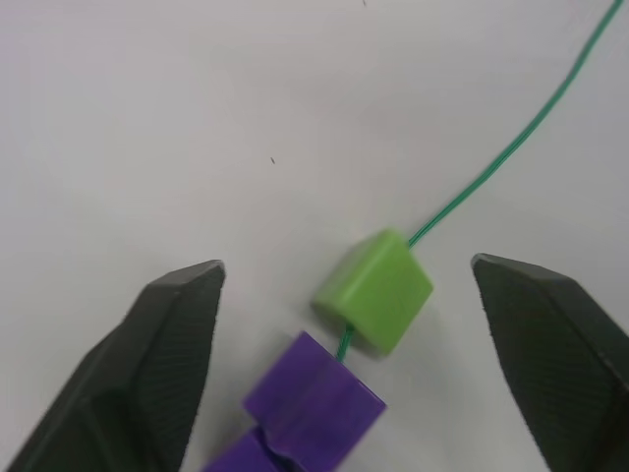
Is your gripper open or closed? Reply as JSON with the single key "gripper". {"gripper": "open"}
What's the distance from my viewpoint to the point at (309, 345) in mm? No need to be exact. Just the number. 111
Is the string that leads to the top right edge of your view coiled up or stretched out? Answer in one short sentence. The string is stretched out.
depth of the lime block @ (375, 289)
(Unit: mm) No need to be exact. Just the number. 118
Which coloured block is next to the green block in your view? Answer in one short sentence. A purple block is next to the green block.
